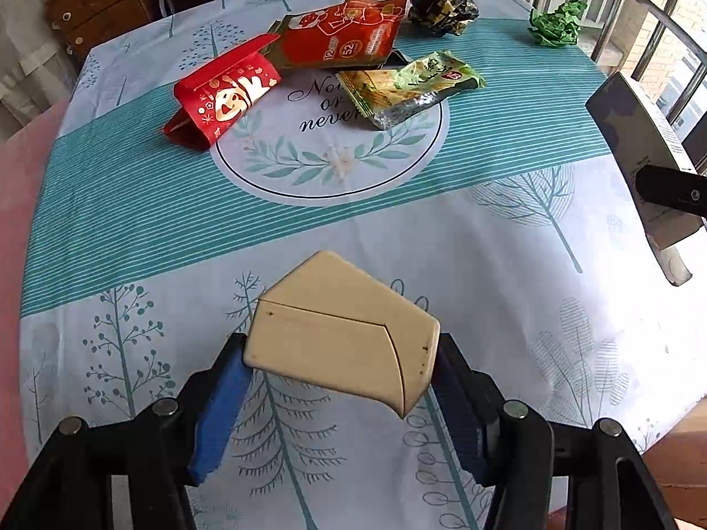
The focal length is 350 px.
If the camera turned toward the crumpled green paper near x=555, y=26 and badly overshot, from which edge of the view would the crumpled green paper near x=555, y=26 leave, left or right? left
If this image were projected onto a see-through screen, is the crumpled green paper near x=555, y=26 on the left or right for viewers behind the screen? left
